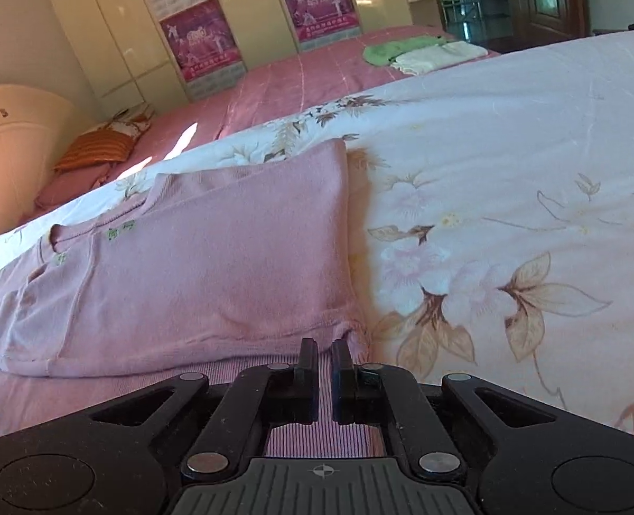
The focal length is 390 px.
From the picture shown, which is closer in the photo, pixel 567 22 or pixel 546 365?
pixel 546 365

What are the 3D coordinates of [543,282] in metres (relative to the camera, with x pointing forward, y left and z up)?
(0.180, -0.118, -0.013)

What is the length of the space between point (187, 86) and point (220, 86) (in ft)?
0.713

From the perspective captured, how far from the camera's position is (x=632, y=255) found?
16.7 cm

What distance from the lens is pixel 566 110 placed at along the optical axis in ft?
0.924

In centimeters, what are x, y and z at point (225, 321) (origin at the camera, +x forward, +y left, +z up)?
(22.6, 5.4, -3.8)

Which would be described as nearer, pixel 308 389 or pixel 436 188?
pixel 308 389

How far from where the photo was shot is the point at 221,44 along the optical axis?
2.143 metres

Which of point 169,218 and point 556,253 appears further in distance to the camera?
point 169,218

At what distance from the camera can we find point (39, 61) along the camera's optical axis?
1.613 m

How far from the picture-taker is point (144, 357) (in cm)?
22.5

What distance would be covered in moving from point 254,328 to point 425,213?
0.421ft

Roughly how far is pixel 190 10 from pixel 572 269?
2521 mm

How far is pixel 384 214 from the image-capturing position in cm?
25.9

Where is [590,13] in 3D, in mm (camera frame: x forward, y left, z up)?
(1875, -1938, 1738)

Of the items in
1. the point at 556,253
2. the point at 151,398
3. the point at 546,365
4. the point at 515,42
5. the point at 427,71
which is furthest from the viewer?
the point at 515,42

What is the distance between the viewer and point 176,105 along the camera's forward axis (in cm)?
234.1

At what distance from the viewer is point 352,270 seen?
23.5 centimetres

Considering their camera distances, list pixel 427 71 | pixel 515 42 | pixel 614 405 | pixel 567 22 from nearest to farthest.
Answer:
pixel 614 405
pixel 427 71
pixel 567 22
pixel 515 42

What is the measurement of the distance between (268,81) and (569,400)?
5.524 ft

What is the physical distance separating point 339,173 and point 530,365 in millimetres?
199

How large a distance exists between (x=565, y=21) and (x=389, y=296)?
3.228 m

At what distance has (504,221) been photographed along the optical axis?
0.218 m
